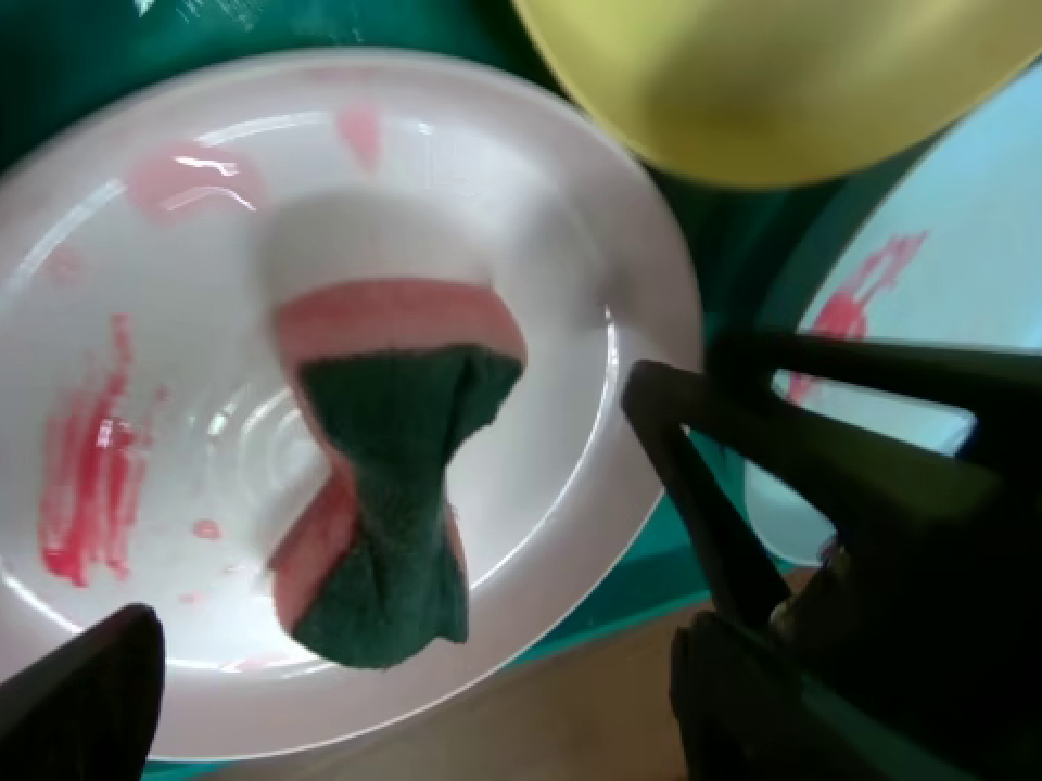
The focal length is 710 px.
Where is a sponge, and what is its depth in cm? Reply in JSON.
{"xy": [402, 348], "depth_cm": 13.9}
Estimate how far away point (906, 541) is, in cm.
10.7
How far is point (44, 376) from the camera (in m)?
0.140
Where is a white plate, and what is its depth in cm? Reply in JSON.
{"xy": [83, 291], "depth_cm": 13.5}
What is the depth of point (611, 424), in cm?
20.3
